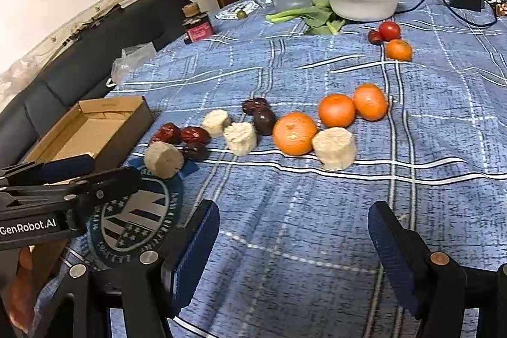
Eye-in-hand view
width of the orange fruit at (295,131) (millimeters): 33
